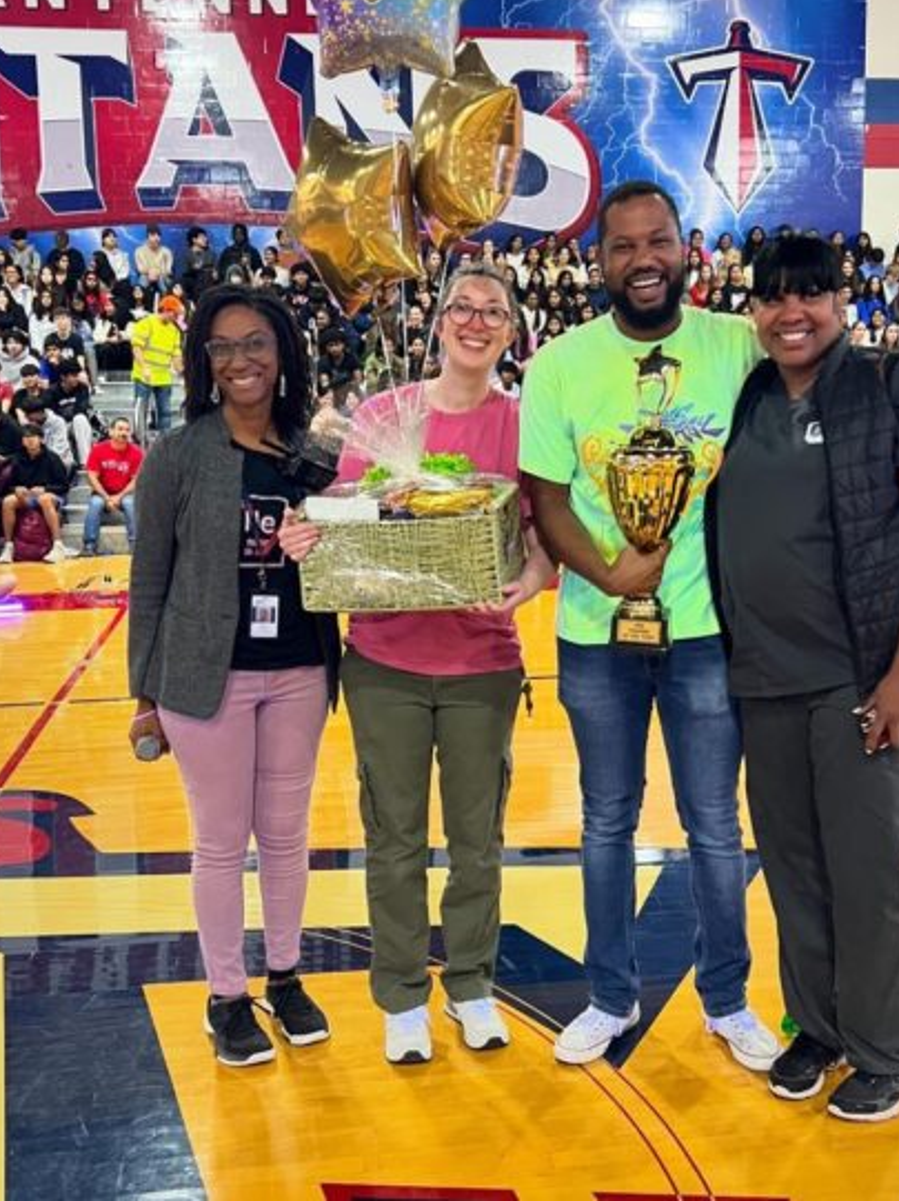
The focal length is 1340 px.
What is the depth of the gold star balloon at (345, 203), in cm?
272.5
